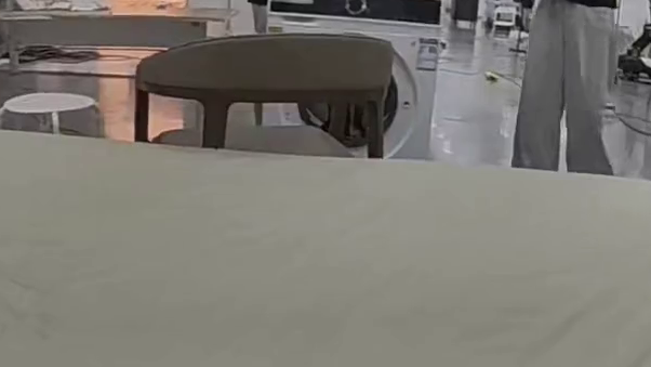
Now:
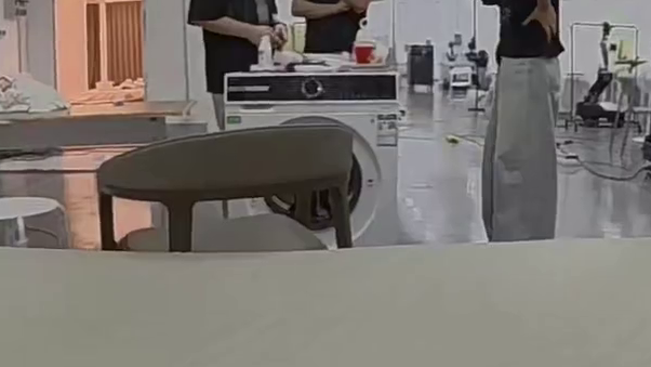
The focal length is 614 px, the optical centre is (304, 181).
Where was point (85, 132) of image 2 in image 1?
[125, 33]
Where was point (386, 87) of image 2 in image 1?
[430, 11]
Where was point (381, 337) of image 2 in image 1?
[405, 239]
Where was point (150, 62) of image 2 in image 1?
out of view
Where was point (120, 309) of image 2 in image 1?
[151, 193]
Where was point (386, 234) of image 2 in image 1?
[417, 155]
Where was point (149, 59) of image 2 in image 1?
out of view
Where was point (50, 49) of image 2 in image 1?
out of view
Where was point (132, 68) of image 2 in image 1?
out of view
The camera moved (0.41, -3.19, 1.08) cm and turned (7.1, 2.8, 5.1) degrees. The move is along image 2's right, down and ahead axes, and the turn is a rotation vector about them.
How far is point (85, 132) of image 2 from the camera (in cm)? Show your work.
Same point in image 1: (125, 33)
Lens distortion: too large to triangulate
Depth ≈ 205.5 cm
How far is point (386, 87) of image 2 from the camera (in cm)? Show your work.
Same point in image 1: (430, 11)
Lens distortion: small
Corrected for the turn = (430, 11) rotated by (-7.1, -2.8, -5.1) degrees = (384, 83)
Disparity in y = 83 − 87 = -4 px, too small to triangulate
Depth ≈ 204.5 cm
